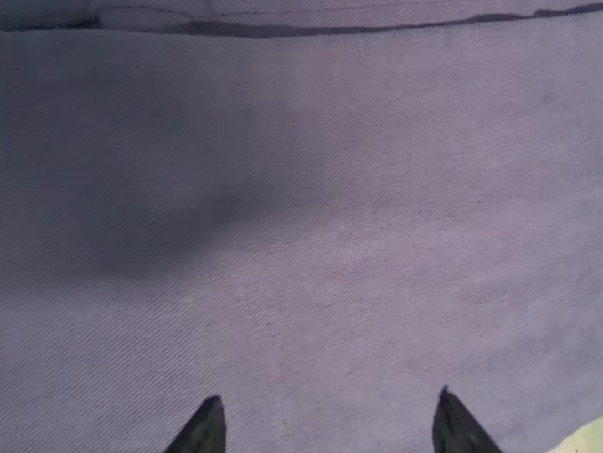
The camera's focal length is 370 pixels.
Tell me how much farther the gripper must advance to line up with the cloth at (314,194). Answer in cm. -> 7.6 centimetres
